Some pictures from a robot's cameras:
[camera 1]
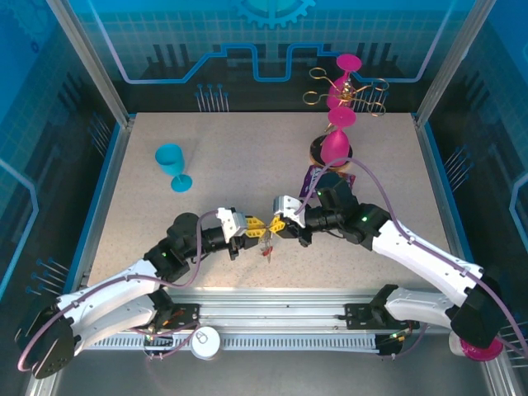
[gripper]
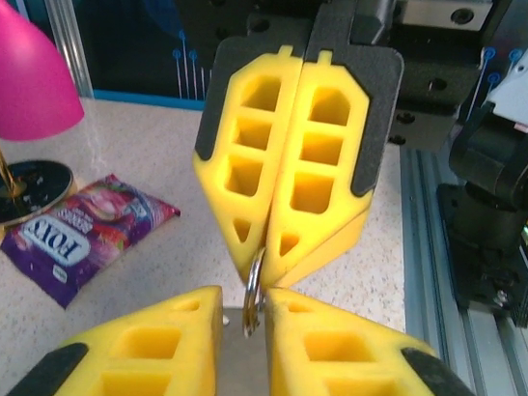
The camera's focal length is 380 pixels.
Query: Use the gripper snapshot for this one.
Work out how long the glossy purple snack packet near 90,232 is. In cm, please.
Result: 15.2cm
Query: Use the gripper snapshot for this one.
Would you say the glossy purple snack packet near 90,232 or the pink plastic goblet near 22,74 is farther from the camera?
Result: the glossy purple snack packet
